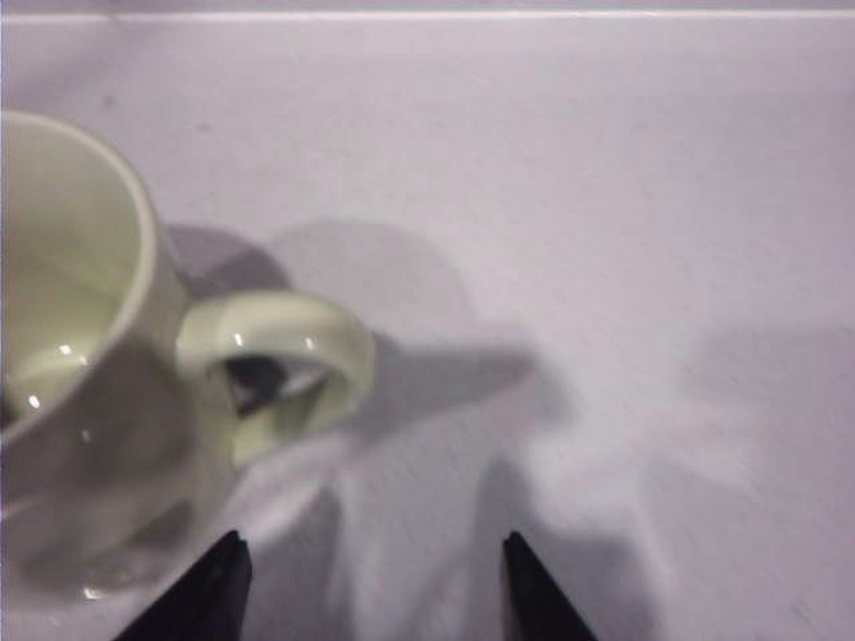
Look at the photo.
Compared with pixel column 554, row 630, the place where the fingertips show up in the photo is higher.
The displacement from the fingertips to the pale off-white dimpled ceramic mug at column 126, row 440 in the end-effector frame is 0.049 m left, 0.003 m up and 0.022 m forward.
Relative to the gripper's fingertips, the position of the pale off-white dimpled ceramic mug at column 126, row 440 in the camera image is higher.
